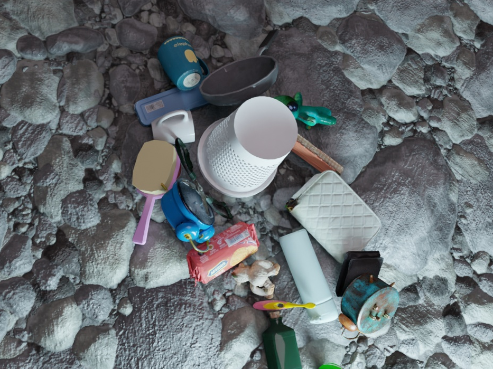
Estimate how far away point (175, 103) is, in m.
1.115
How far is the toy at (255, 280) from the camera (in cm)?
105.1
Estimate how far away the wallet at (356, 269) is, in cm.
108.9
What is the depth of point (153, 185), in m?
1.014
